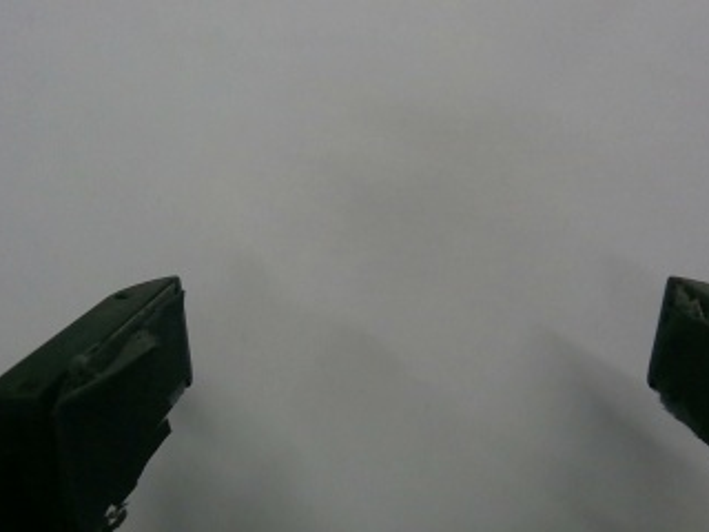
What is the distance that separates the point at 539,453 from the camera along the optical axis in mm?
109

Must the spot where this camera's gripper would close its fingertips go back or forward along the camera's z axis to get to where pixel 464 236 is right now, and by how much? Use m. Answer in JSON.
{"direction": "forward", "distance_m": 0.023}

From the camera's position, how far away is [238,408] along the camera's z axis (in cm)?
12.3

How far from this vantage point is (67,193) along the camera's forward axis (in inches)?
6.35

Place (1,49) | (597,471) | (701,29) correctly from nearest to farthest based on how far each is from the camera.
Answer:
(597,471) → (701,29) → (1,49)

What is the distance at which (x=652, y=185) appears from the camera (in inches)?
5.24

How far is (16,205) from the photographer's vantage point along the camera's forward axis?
6.37 inches

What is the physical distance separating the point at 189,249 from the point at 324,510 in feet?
0.268

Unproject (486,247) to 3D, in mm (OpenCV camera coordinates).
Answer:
(37, -5, 132)

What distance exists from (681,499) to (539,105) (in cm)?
11.4

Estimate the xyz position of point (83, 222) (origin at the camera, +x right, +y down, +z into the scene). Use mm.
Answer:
(-85, -14, 155)

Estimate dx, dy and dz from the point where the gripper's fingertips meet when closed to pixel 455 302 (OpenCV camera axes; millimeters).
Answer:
(13, 3, 15)

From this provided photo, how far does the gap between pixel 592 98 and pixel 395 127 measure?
6.3 centimetres

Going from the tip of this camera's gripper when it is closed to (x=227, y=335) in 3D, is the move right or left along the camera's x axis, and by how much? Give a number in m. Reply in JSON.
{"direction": "left", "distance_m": 0.048}

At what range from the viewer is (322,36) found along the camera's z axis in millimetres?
177

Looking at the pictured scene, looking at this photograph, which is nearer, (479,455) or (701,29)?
(479,455)

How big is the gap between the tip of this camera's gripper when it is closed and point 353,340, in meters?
0.025

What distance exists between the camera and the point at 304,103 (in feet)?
0.538

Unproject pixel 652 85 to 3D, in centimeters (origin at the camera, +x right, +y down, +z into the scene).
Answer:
(9.5, -5.8, 14.8)

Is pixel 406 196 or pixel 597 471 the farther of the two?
pixel 406 196

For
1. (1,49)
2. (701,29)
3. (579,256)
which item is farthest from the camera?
(1,49)

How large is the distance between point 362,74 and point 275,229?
0.213 feet

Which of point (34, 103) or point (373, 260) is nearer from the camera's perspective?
point (373, 260)

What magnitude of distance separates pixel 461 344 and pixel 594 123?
83mm

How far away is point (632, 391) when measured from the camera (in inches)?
4.38

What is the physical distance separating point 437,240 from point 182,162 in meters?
0.087

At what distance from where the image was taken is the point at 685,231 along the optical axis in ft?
0.413
